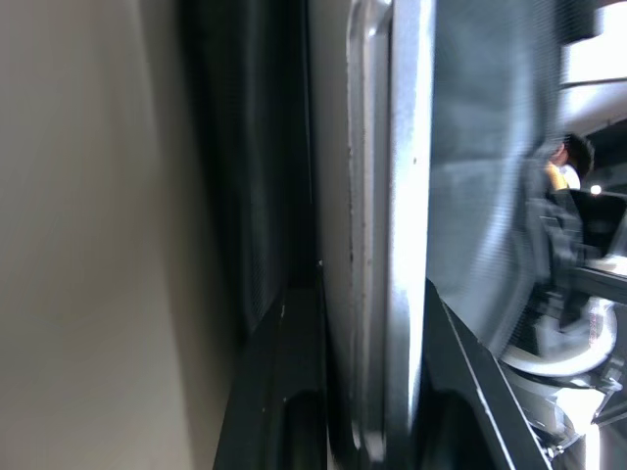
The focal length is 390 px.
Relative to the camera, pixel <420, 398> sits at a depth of 0.060 m.
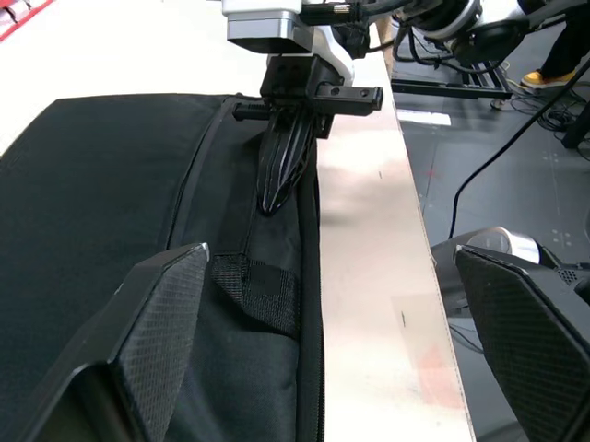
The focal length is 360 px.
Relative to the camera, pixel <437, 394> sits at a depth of 0.215 m.
